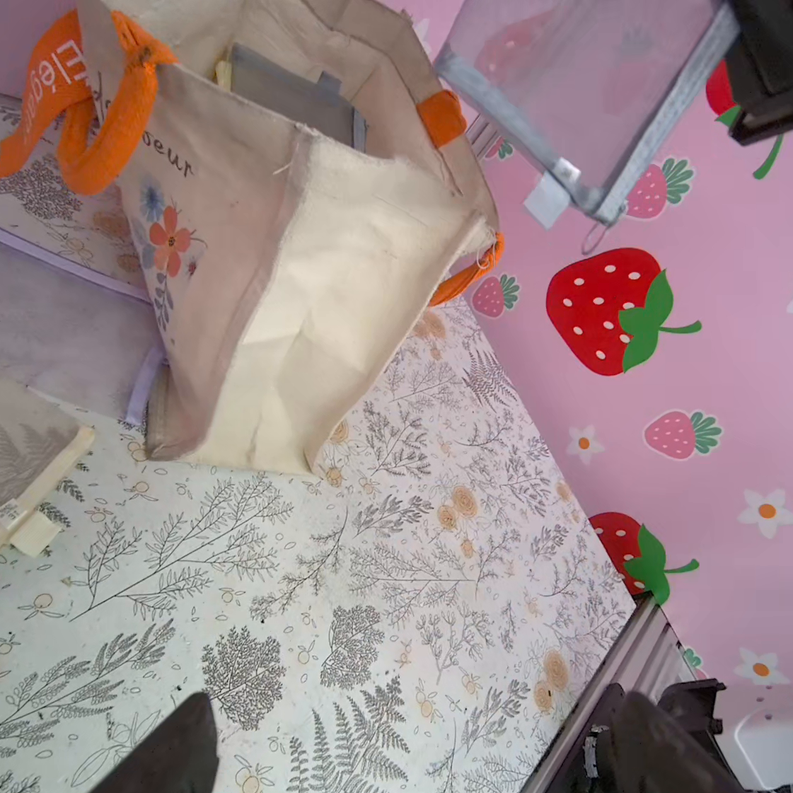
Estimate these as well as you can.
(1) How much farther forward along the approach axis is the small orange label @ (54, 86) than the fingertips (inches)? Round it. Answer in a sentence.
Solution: To be level with the small orange label @ (54, 86), the gripper must still advance 13 inches.
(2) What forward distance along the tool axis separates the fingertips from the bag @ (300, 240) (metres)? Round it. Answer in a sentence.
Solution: The axial distance from the jaws to the bag @ (300, 240) is 0.21 metres.
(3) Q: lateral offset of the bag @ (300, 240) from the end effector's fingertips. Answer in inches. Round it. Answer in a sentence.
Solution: The arm's lateral step to align the jaws with the bag @ (300, 240) is 3 inches to the left.
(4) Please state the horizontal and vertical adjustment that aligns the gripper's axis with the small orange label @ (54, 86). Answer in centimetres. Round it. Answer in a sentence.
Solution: The in-plane displacement from the gripper axis to the small orange label @ (54, 86) amounts to 24 centimetres to the left and 14 centimetres up.
